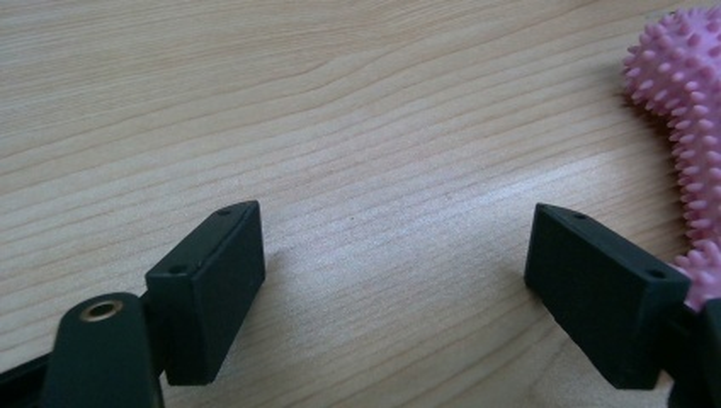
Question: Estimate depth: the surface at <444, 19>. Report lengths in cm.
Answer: approx. 15.9 cm

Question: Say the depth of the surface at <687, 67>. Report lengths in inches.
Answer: approx. 4.4 in

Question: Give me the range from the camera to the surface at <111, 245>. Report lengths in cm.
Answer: approx. 10.8 cm

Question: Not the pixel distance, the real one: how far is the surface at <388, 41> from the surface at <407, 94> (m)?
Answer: approx. 0.030 m

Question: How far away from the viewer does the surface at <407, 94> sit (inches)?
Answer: approx. 5.4 in

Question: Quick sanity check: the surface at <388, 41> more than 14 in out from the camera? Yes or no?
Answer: no

